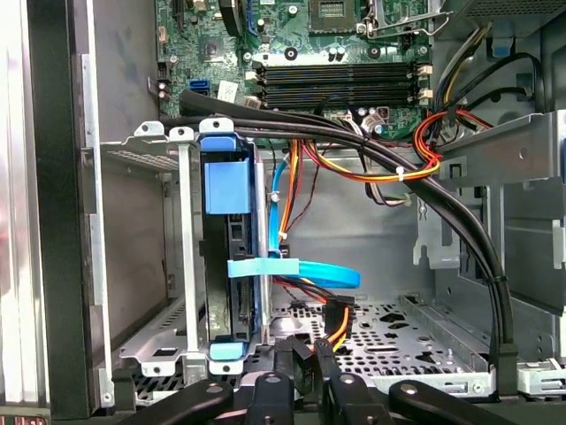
- What's the distance to the drive cage at 190,266 from the camera position? Measure in centimetres. Answer in a sentence.
- The camera sees the drive cage at 190,266 at a depth of 18.1 centimeters.
- The spot at pixel 552,356 or the motherboard at 336,53: which one is nearer the camera? Answer in a sentence.
- Checking the spot at pixel 552,356 against the motherboard at 336,53, the one with less depth is the spot at pixel 552,356.
- Distance between the motherboard at 336,53 and the drive cage at 190,266 please
Measure in centimetres. Answer in a sentence.
- Measured in 3D, the distance from the motherboard at 336,53 to the drive cage at 190,266 is 23.5 centimeters.
- Quick one: depth of the spot at pixel 393,208? Measure in centimetres. Answer in a sentence.
- The z-distance from the camera to the spot at pixel 393,208 is 33.5 centimeters.
